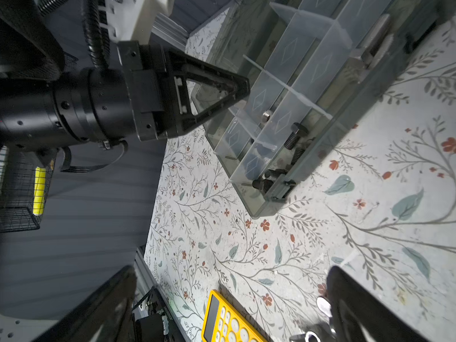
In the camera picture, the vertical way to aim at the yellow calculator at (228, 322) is down.
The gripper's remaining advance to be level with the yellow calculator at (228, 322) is 4.1 in.
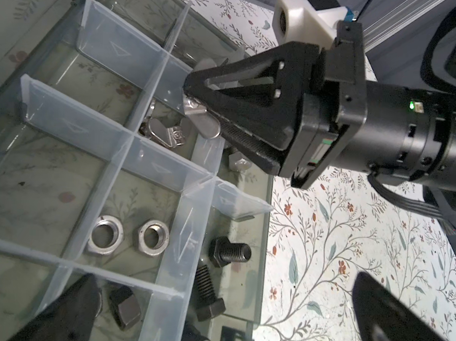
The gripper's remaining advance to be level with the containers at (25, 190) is 3.0 in.
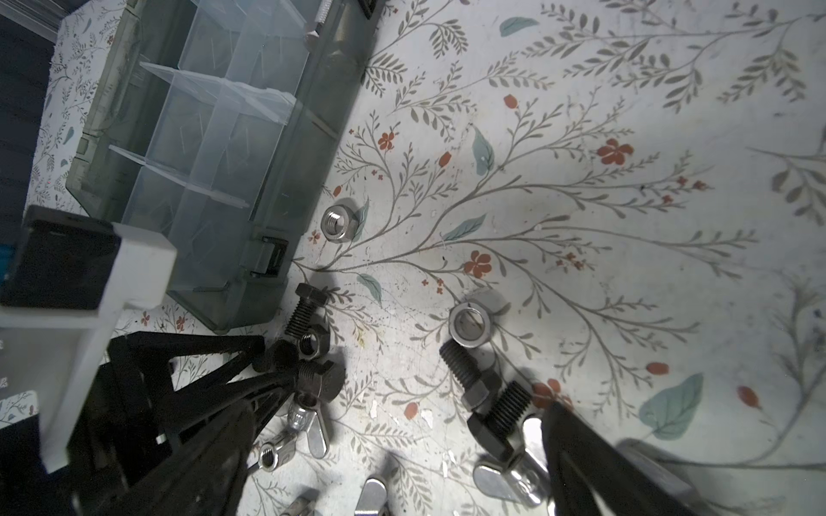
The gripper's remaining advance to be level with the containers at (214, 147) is 6.2 in.
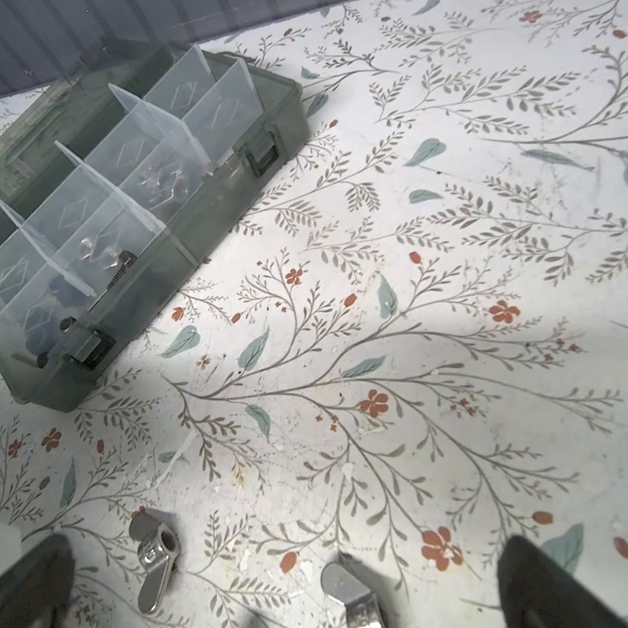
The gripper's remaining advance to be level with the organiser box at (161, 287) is 9.4 in.
